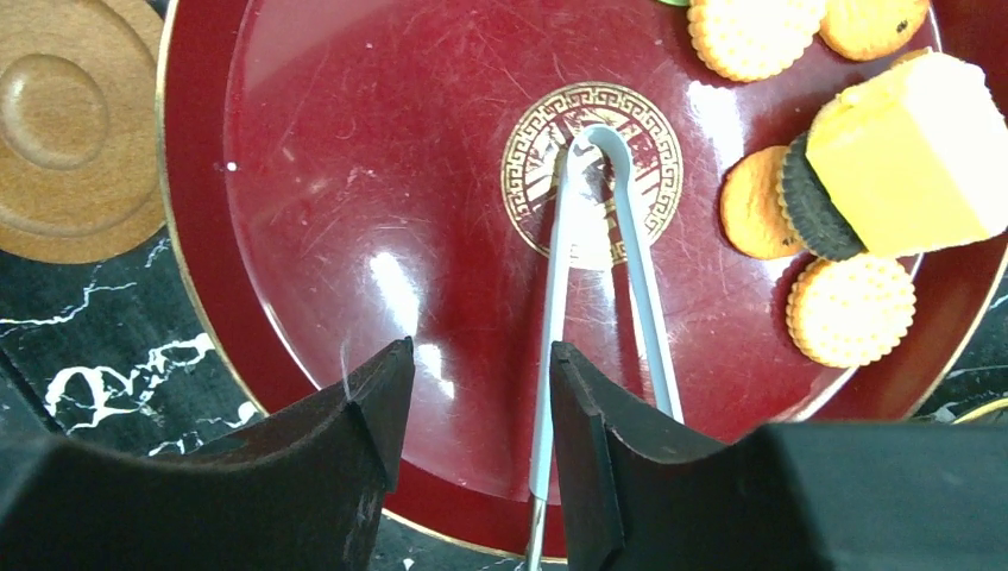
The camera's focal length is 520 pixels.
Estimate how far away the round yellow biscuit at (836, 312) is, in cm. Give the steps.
Physical size ~ 4.8 cm
Edge pixels: (787, 319), (915, 302)
Size in pixels = sqrt((915 - 787)**2 + (319 - 302)**2) = 129 px
Depth = focal length * physical size / size in pixels = 520 * 4.8 / 129 = 19.3 cm
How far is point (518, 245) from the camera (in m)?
0.20
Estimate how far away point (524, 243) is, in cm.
20.3
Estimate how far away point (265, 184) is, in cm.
19.6
